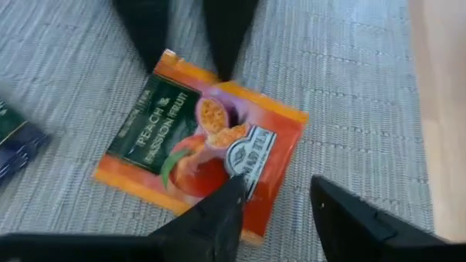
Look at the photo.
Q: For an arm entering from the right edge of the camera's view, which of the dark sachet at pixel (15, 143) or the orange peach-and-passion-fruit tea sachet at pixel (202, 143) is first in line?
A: The orange peach-and-passion-fruit tea sachet
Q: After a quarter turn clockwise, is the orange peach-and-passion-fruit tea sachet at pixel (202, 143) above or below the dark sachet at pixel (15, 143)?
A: Below
